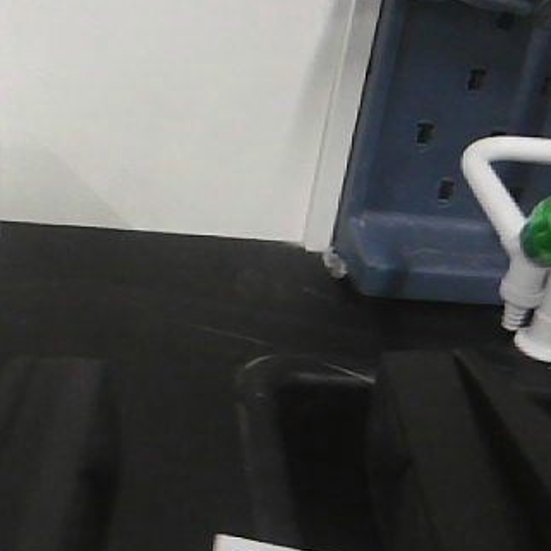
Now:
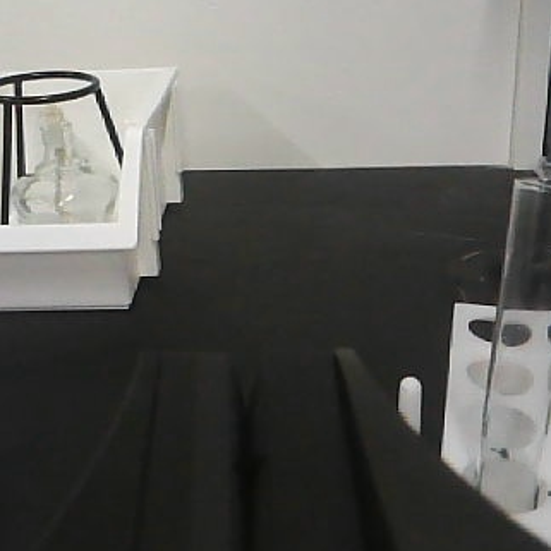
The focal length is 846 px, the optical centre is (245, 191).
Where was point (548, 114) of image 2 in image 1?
[340, 206]
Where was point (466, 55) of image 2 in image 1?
[276, 147]
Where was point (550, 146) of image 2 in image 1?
[338, 236]
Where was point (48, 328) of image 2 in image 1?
out of view
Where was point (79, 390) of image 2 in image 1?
out of view
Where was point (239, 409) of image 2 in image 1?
on the gripper
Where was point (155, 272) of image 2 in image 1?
out of view
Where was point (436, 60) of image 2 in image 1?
[249, 148]
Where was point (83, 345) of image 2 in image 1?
out of view
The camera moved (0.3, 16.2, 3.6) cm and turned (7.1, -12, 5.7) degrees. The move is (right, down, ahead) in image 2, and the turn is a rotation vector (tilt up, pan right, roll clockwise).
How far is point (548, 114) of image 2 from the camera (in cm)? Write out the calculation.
Same point in image 1: (340, 206)
Lens distortion: small
Without the rotation = (340, 206) rotated by (-7.1, 12, -5.7) degrees = (535, 296)
Shift in y = 296 − 114 = 182 px
Pixels from centre = 296 − 191 = 105 px
Depth = (focal length × move down − pixels from centre × move ahead) ÷ shift = (846 × 16.2 − 105 × 3.6) ÷ 182 = (13705.2 − 378) ÷ 182 = 13327.2 ÷ 182 = 73.2 cm
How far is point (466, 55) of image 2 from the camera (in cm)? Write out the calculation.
Same point in image 1: (276, 147)
Lens distortion: small
Without the rotation = (276, 147) rotated by (-7.1, 12, -5.7) degrees = (458, 240)
Shift in y = 240 − 55 = 185 px
Pixels from centre = 240 − 191 = 49 px
Depth = (focal length × move down − pixels from centre × move ahead) ÷ shift = (846 × 16.2 − 49 × 3.6) ÷ 185 = (13705.2 − 176.4) ÷ 185 = 13528.8 ÷ 185 = 73.1 cm
